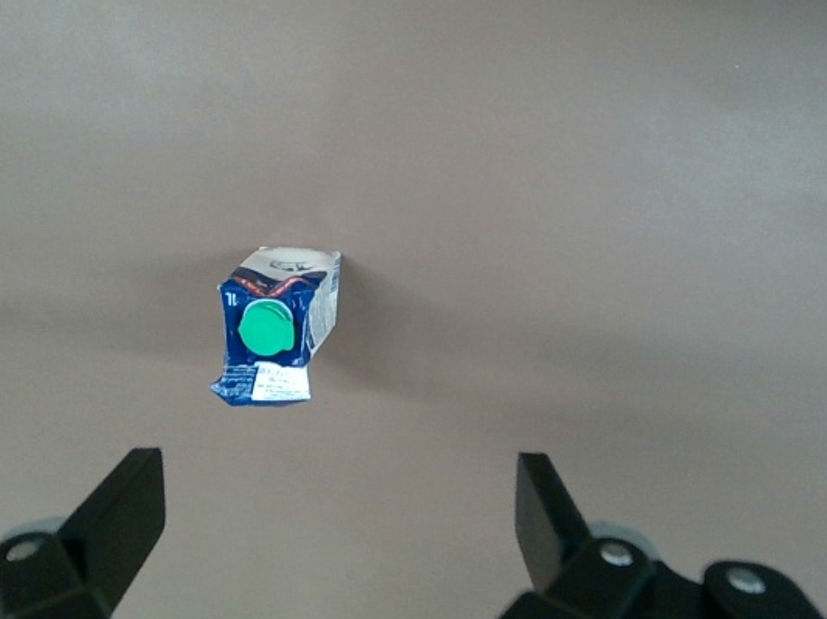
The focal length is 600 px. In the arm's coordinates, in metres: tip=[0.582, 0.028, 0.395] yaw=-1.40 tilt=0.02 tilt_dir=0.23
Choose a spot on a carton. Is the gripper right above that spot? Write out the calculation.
Carton: at (275, 325)
Spot straight below the gripper: (370, 271)
Gap right in the image ≈ -0.052 m
Gap up in the image ≈ -0.003 m
Image right, in the arm's axes = (cos(yaw), sin(yaw)) = (cos(-1.40), sin(-1.40)) = (0.170, -0.985)
Image up, in the arm's axes = (-sin(yaw), cos(yaw)) = (0.985, 0.170)
Move = gap right * image right + gap up * image up = -0.052 * (0.170, -0.985) + (-0.003) * (0.985, 0.170) = (-0.012, 0.051) m
Goal = tip + move = (0.582, 0.028) + (-0.012, 0.051) = (0.570, 0.079) m
Length of the move = sqrt((-0.012)^2 + 0.051^2) = 0.052 m
Lined up (within 0.02 m)? 0.052 >= 0.02, so no
